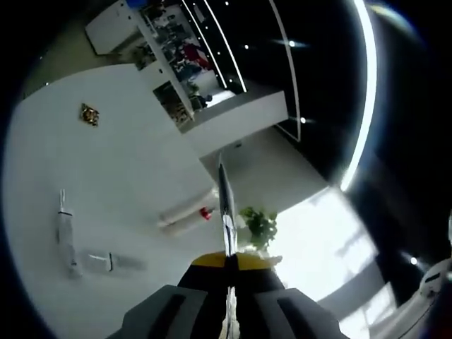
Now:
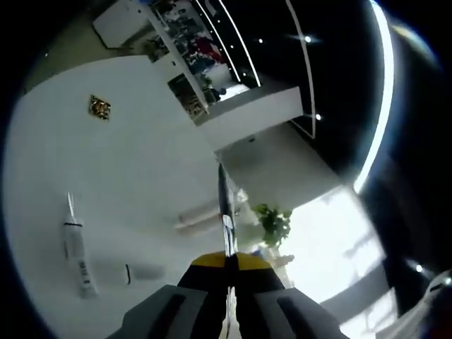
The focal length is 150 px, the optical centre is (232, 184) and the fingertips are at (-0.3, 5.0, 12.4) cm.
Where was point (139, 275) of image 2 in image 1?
[121, 263]
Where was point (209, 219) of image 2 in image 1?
[188, 217]
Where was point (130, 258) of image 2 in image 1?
[115, 249]
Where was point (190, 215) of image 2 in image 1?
[170, 214]
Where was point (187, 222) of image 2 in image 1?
[168, 220]
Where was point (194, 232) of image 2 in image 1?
[175, 230]
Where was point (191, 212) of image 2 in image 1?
[170, 211]
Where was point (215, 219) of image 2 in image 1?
[193, 217]
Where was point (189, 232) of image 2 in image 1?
[171, 230]
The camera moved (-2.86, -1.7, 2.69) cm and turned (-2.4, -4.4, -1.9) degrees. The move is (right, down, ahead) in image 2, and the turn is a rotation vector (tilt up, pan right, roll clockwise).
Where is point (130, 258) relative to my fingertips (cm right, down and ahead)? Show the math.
Match in image 1: (115, 249)
Lens distortion: significant, but it mostly cancels in the depth
With the camera's turn undone = (115, 249) rotated by (2.4, 4.4, 1.9) degrees = (132, 235)
Parallax in y = 235 - 258 = -23 px
Pixels from centre = 235 - 184 = 51 px
Depth = (focal length * move down - pixels from centre * move ahead) / parallax = (150 * (-1.7) - 51 * 2.69) / (-23) = (-255 - 137.19) / (-23) = -392.19 / (-23) = 17.1 cm
Right of the camera ≈ -15.9 cm
Down from the camera ≈ 11.5 cm
From the fingertips = (right, down, depth) - fingertips = (-15.9, 11.5, 17.1) - (-0.3, 5.0, 12.4) = (-15.6, 6.5, 4.7) cm
Between the fingers? no
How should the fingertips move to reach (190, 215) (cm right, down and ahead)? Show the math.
Match in image 1: (170, 214)
Lens distortion: too large to triangulate
Estimated depth ≈ 30.9 cm
Right of the camera ≈ -9.2 cm
Down from the camera ≈ 6.7 cm
From the fingertips = (right, down, depth) - fingertips = (-9.2, 6.7, 30.9) - (-0.3, 5.0, 12.4) = (-8.9, 1.7, 18.5) cm
Between the fingers? no
